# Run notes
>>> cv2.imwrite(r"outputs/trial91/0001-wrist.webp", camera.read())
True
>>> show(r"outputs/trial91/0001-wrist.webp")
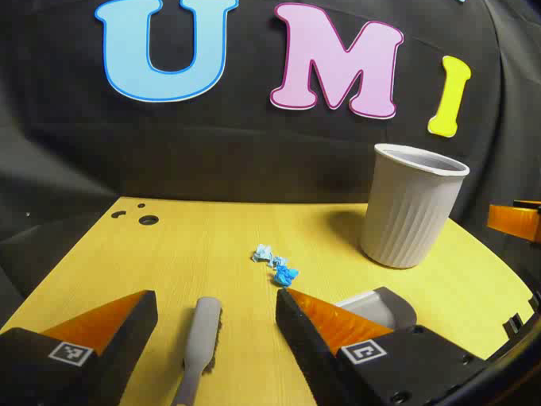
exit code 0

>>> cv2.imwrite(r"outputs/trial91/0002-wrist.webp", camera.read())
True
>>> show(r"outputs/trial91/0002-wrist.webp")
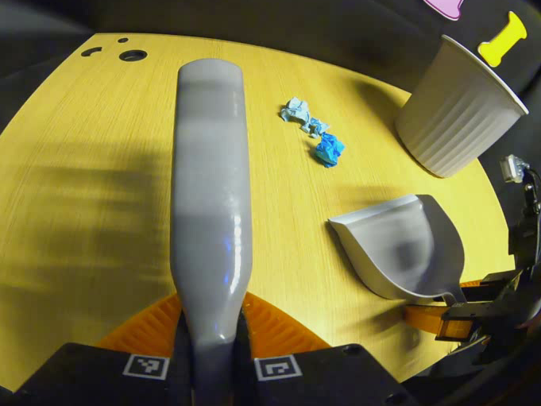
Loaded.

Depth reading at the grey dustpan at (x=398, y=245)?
around 0.312 metres
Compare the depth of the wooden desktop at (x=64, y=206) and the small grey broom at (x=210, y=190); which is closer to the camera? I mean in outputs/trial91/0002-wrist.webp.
the small grey broom
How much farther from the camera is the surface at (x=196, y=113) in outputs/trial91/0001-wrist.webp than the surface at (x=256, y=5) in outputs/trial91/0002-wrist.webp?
0.184 metres
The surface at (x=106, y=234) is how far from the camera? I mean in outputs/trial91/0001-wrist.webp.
around 0.499 metres
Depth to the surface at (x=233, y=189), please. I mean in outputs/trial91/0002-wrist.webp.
around 0.107 metres
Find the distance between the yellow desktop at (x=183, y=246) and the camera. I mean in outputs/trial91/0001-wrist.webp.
around 0.518 metres
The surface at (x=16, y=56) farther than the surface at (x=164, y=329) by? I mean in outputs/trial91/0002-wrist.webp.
around 0.136 metres
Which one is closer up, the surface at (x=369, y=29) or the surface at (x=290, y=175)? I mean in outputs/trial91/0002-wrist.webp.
the surface at (x=290, y=175)
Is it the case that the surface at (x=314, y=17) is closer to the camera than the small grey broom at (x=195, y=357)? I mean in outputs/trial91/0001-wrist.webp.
no
